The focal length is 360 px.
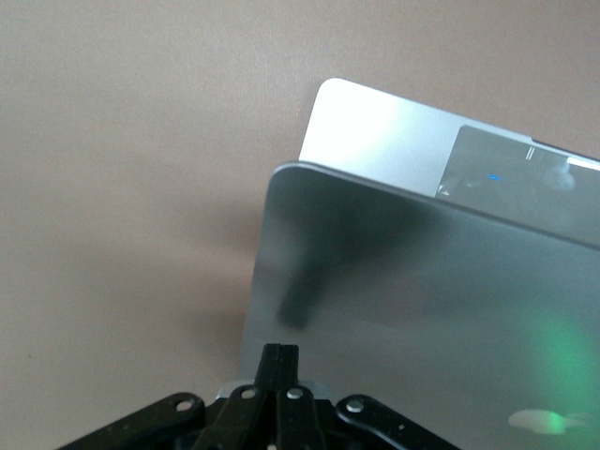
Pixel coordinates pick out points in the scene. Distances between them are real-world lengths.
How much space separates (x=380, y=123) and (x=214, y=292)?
0.150m

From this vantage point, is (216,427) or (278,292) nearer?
(216,427)

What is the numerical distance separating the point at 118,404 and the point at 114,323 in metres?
0.064

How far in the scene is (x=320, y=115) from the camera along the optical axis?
21.0cm

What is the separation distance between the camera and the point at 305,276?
0.213 meters

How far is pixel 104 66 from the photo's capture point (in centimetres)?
21.5

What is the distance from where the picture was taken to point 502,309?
216 mm

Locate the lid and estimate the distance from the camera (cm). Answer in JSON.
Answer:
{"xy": [422, 300], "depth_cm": 21.4}

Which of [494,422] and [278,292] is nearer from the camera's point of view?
[278,292]

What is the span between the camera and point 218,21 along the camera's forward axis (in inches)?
8.17

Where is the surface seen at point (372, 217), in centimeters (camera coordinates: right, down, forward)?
(3.9, -0.7, 20.2)

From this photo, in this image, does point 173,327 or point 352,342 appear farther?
point 173,327

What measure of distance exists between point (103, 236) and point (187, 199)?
6.3 centimetres

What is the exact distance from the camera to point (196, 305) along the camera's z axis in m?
0.245

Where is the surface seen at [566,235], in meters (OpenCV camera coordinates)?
(0.159, 0.004, 0.217)

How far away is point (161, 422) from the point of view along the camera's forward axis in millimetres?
101

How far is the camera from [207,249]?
0.236m

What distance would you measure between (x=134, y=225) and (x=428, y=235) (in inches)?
7.20
